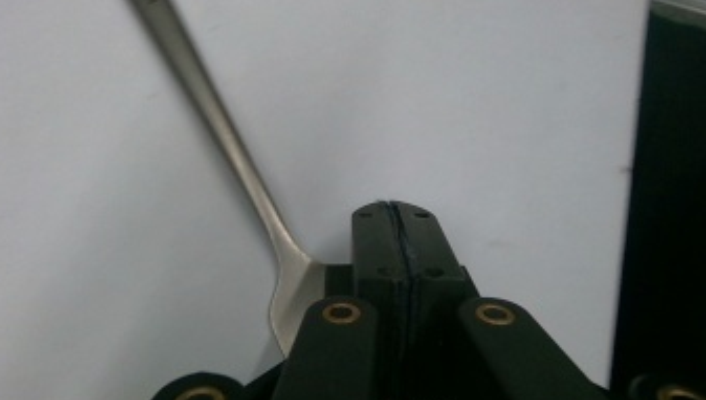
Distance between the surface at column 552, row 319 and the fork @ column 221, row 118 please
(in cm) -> 10.2cm
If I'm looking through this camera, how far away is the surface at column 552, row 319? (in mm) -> 110mm
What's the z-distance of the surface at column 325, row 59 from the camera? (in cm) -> 14.2cm
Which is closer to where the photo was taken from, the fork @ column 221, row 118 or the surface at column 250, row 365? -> the surface at column 250, row 365
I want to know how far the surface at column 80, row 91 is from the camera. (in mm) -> 134mm
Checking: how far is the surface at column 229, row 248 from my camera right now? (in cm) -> 11.5cm
